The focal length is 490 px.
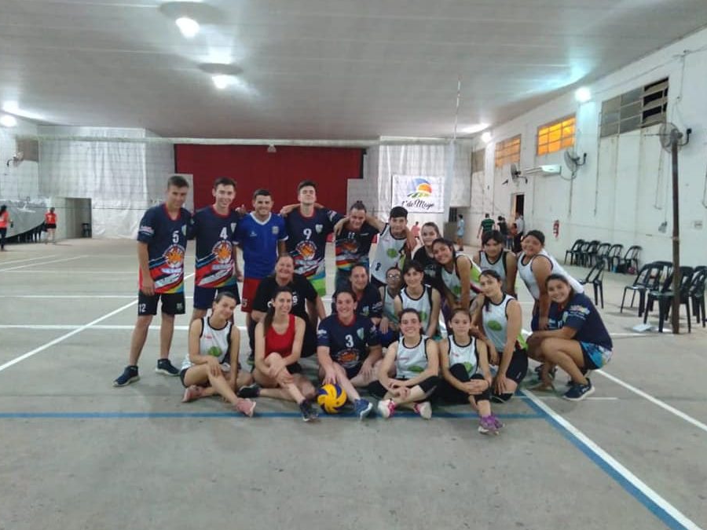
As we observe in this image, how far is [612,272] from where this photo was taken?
11875 mm

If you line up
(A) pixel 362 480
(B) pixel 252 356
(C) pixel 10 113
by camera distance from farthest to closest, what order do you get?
1. (C) pixel 10 113
2. (B) pixel 252 356
3. (A) pixel 362 480

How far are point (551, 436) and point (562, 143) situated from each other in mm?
13797

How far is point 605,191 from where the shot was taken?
503 inches

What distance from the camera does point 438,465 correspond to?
267 centimetres

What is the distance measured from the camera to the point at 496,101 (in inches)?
599

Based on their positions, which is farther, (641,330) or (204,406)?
(641,330)

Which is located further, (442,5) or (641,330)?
(442,5)

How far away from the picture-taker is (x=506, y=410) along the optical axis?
347 centimetres

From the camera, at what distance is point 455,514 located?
7.32 feet

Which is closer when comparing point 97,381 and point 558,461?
point 558,461

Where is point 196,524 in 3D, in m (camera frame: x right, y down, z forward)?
(-0.68, 1.13, 2.10)

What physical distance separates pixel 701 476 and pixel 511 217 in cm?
1580

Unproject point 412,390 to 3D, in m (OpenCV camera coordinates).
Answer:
(0.39, 0.85, 3.31)

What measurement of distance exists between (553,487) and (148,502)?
1.96m

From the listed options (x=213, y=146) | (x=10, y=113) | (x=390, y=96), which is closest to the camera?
(x=390, y=96)

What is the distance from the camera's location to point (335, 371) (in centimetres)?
355

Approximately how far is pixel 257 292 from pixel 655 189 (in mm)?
10442

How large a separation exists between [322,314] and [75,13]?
337 inches

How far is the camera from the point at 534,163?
16.5 meters

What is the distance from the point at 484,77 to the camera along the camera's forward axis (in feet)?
41.5

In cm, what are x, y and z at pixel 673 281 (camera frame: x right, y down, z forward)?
(377, 19, 583)

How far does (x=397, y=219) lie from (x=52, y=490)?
3.15 m
